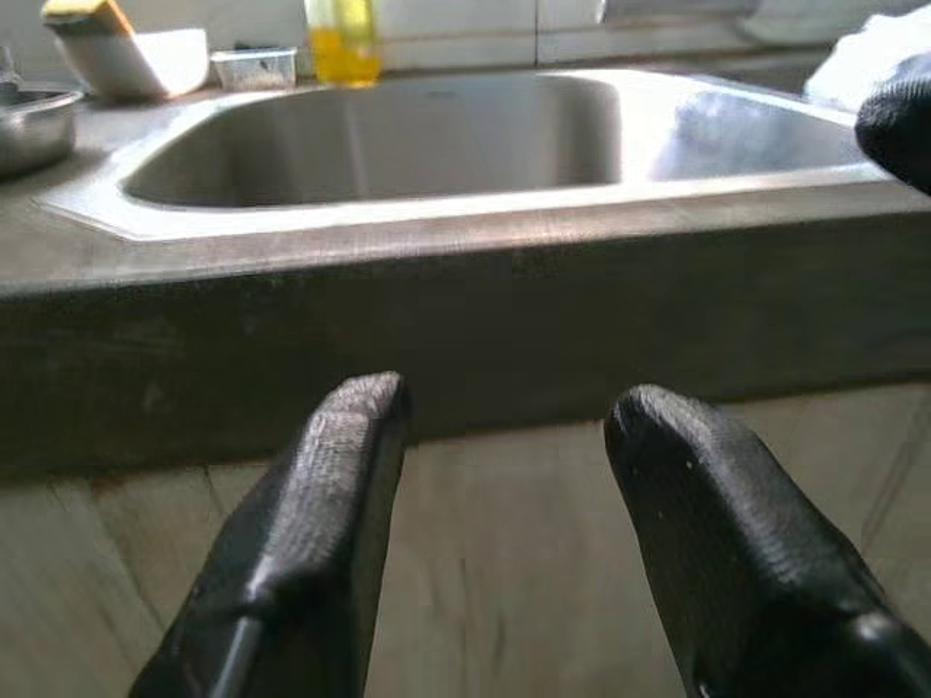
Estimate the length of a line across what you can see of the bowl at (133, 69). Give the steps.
Real span ≈ 5.4 cm
Opposite edges: (131, 35), (135, 99)
Span in pixels = √((135 − 131)² + (99 − 35)²) = 64 px
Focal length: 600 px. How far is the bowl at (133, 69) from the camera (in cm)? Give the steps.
Distance from the camera = focal length × real span / span in pixels = 600 × 5.4 / 64 = 50.6 cm
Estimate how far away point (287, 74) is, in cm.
58.3
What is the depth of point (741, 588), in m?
0.061
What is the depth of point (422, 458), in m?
0.245
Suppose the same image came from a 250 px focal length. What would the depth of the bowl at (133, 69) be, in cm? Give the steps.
Distance from the camera = focal length × real span / span in pixels = 250 × 5.4 / 64 = 21.1 cm
